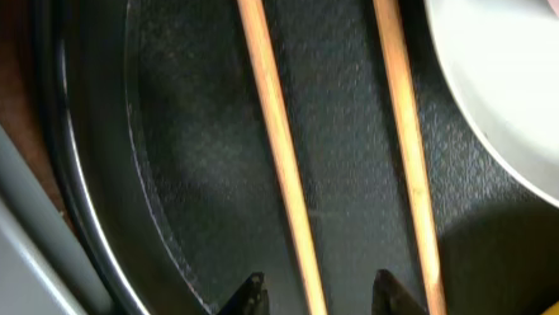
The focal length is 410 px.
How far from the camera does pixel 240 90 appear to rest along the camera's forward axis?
5.20 inches

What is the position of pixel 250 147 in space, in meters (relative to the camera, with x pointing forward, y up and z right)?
(0.141, 0.003, -0.009)

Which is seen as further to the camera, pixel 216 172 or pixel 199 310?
pixel 199 310

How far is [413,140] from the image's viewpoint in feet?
0.427

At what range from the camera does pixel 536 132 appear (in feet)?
0.386

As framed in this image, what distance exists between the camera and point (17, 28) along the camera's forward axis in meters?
0.130

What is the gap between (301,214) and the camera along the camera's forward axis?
15.1 cm

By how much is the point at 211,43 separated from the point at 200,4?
11 mm

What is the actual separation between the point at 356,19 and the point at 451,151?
0.179 ft

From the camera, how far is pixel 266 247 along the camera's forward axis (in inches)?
6.31

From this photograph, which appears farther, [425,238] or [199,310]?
[199,310]

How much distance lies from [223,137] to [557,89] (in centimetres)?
10.7

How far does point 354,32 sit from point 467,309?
124 millimetres

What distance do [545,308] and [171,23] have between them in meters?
0.179

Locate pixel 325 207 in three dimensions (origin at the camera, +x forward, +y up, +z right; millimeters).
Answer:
(150, -18, 17)

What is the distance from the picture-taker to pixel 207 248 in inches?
6.43

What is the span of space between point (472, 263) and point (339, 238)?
0.176 feet

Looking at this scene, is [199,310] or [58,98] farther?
[199,310]

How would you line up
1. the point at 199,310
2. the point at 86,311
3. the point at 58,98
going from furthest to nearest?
the point at 199,310, the point at 86,311, the point at 58,98

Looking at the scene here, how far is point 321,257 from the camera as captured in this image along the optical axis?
0.525ft

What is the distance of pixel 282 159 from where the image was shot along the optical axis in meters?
0.142

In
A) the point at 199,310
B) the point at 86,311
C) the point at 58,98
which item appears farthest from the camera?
the point at 199,310

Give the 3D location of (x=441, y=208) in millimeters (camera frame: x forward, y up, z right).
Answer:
(145, -19, 59)
